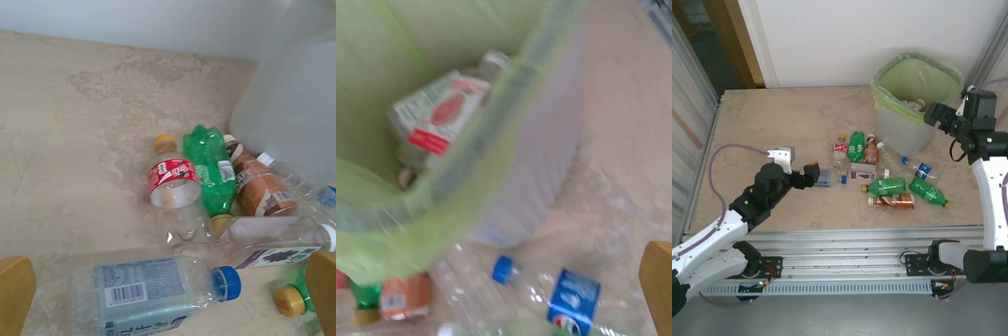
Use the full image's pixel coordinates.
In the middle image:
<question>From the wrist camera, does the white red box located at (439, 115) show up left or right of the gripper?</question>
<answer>Left</answer>
